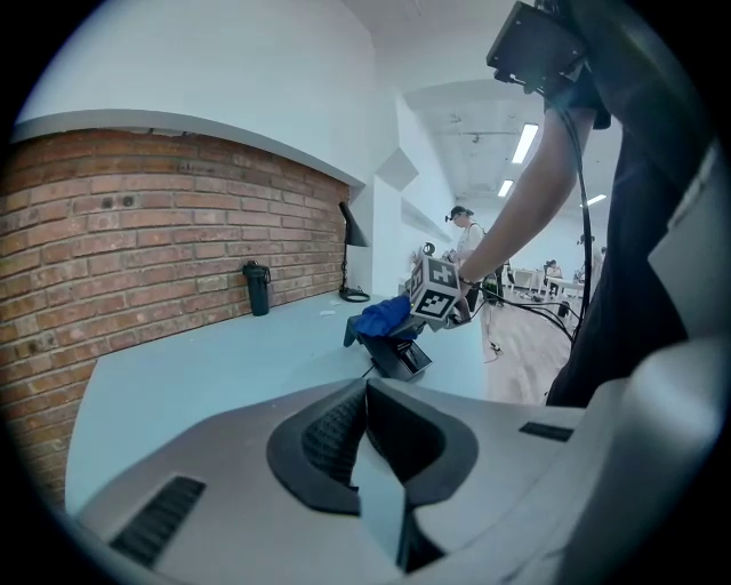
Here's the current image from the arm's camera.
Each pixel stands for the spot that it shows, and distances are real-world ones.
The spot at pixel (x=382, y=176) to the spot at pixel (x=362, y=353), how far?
1027 millimeters
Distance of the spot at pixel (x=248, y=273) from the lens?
559 millimeters
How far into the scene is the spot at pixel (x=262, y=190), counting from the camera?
581 millimeters
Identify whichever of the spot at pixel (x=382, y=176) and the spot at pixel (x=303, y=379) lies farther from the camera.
the spot at pixel (x=382, y=176)
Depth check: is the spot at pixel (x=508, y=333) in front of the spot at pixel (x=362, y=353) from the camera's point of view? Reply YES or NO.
NO
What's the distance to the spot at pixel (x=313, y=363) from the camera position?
373 millimeters
